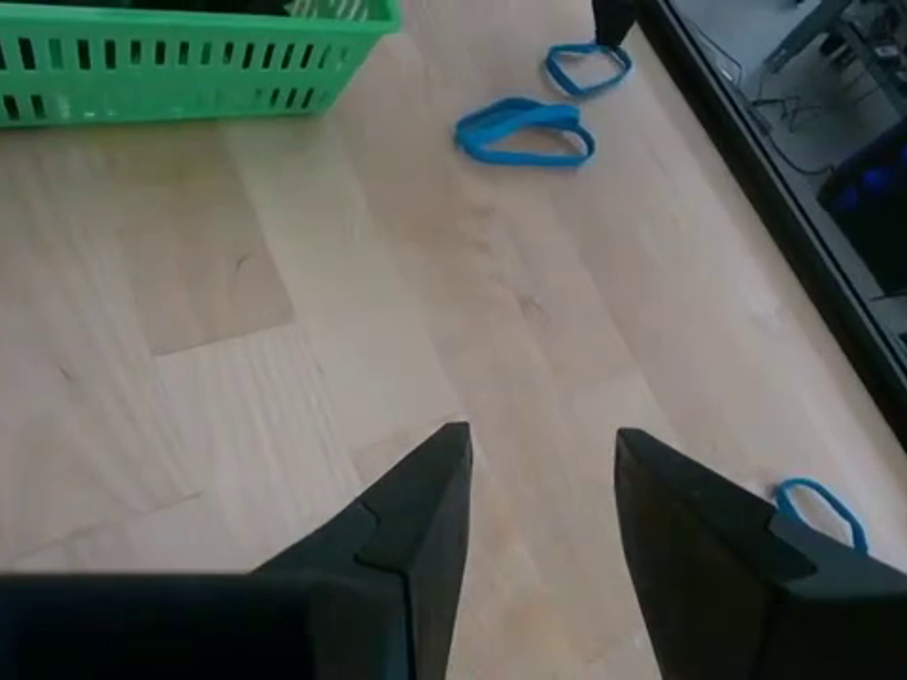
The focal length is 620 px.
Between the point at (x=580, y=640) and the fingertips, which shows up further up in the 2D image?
the fingertips
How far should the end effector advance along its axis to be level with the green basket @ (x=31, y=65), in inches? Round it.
4 inches
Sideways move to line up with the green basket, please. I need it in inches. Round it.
6 inches left
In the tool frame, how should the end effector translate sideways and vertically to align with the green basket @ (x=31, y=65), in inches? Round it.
6 inches left / 3 inches up
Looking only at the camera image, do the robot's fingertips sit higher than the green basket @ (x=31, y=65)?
no
